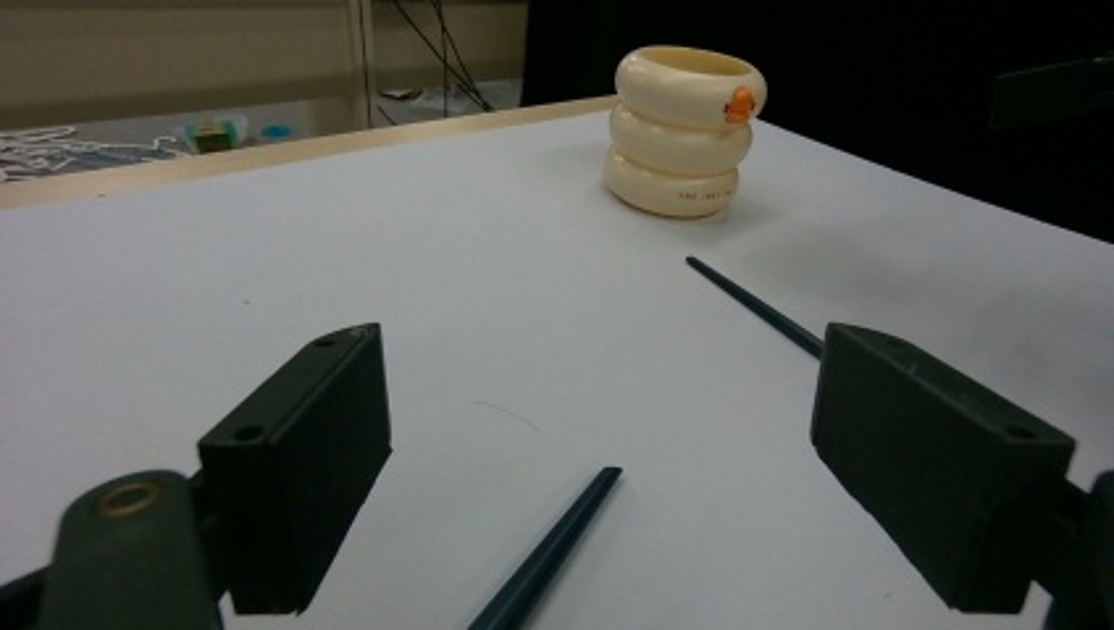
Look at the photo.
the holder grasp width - 93 mm.
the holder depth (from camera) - 366 mm.
